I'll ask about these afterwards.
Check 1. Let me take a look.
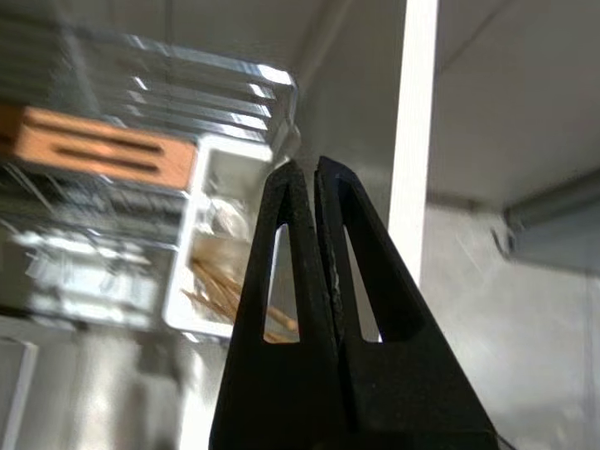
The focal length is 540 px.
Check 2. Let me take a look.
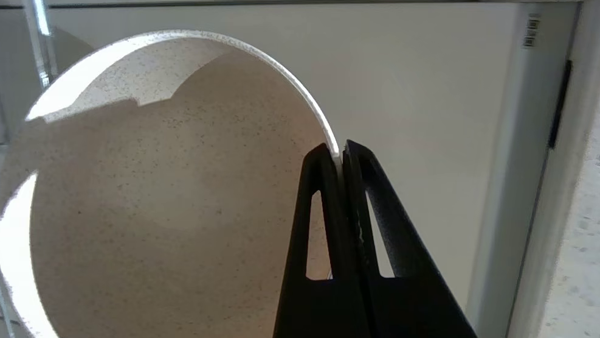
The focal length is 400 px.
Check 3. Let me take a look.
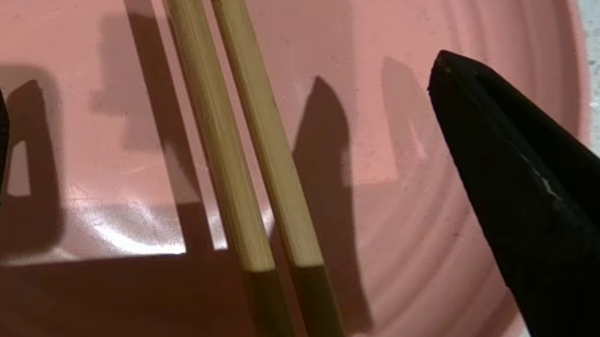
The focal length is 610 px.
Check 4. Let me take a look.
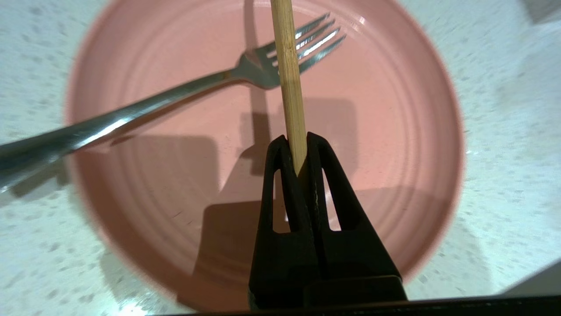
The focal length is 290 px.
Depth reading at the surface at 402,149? 16.5 cm
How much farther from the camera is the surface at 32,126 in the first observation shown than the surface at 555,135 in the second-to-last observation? 33.0 cm
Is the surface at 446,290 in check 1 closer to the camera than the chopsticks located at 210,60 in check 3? no
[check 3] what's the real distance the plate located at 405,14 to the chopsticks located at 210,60 7.1 cm
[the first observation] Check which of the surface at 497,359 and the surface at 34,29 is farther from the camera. the surface at 497,359
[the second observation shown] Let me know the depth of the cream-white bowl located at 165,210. 18.1 cm
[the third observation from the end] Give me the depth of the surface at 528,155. 20.7 cm
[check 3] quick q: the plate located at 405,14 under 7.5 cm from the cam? no
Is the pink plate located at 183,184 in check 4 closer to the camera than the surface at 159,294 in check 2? yes
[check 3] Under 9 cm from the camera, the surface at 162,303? no
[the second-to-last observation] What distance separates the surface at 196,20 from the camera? 12.5 cm
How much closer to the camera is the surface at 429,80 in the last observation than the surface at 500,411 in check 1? 95.5 cm
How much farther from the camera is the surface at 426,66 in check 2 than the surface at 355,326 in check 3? 5.8 cm
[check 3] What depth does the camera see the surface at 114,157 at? 14.0 cm
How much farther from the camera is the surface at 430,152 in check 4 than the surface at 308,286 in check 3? 3.5 cm
